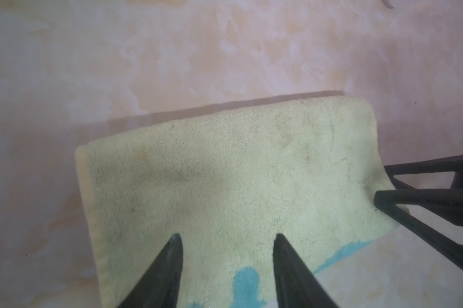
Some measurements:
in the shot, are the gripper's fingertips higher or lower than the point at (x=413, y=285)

Higher.

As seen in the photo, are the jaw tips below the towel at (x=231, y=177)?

Yes.

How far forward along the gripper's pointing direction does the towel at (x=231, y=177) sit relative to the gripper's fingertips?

About 5.6 cm.

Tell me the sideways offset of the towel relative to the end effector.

0.4 cm to the right.

